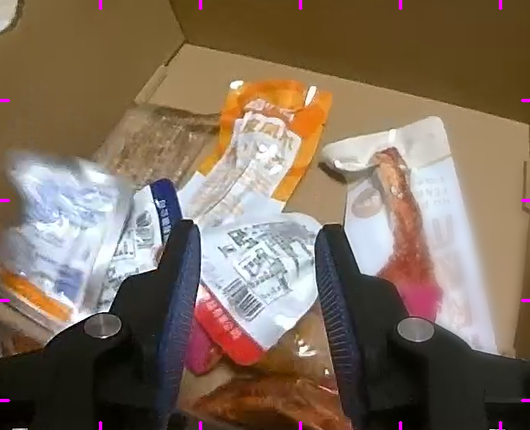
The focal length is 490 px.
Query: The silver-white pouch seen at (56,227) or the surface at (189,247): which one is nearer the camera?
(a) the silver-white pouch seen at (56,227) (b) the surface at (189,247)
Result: b
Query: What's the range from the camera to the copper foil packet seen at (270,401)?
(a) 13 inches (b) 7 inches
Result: b
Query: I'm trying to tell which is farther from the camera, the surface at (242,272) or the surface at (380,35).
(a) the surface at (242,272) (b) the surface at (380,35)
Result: b
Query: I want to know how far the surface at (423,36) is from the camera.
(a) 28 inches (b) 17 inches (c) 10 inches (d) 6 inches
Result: c
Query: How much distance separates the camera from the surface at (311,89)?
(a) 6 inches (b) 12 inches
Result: b
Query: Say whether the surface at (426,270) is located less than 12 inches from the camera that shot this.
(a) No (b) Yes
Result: b
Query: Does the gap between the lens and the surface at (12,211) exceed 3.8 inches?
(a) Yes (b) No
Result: a
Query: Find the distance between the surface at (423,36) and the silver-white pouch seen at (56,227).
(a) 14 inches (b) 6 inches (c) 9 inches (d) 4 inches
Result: c
